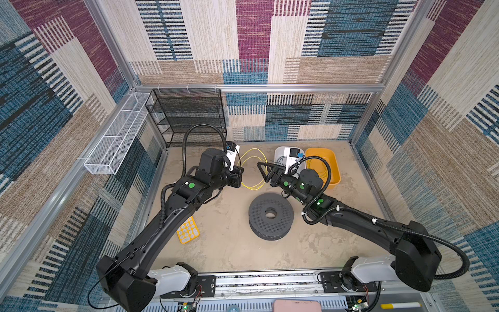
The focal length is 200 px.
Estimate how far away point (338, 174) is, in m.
1.00
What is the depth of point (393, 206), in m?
0.95
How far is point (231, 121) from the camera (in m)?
1.16
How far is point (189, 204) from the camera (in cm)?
47.5
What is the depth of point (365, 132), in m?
1.17
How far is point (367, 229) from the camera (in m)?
0.49
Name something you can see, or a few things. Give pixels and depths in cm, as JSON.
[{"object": "dark grey foam spool", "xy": [271, 229], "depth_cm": 81.9}, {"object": "black wire shelf rack", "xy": [173, 112], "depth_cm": 110.1}, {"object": "yellow calculator", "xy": [189, 231], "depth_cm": 86.7}]
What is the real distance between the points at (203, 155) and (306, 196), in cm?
33.7
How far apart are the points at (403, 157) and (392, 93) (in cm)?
31.3
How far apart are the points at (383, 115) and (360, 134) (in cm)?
22.1
